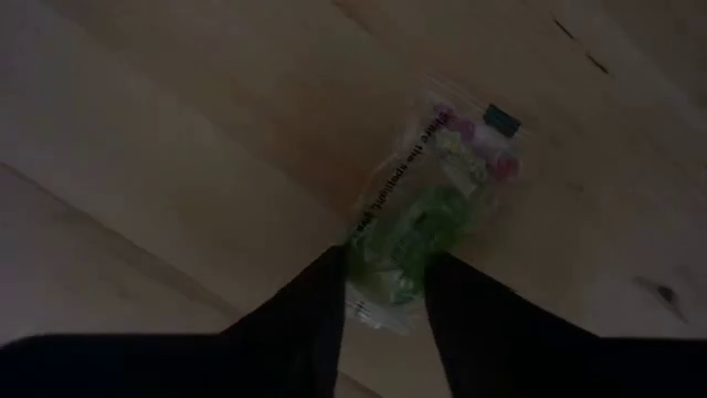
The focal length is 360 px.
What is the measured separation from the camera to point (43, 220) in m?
0.114

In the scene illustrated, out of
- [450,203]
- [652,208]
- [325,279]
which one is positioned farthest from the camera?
[652,208]

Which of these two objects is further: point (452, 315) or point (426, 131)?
point (426, 131)

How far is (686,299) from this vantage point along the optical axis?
135 millimetres

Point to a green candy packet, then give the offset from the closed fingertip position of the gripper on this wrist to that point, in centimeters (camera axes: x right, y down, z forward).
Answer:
(425, 216), offset (1.0, -1.5, -0.6)

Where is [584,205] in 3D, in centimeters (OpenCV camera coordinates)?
(8.0, 0.1, 12.4)

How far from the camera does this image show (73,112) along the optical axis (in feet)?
0.352

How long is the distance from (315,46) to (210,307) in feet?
0.307

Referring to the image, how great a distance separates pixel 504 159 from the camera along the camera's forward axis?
0.376ft

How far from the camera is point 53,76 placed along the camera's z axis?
0.105m

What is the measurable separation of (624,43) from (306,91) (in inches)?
4.01

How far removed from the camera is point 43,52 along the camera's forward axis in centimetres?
10.3

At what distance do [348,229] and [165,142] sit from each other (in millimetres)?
64

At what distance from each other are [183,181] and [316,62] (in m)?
0.056

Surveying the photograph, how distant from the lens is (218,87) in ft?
0.355

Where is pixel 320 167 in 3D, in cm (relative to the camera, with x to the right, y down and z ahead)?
(-1.1, -1.1, 11.5)

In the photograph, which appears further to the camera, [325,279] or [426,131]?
[426,131]

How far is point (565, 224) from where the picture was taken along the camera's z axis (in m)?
0.125
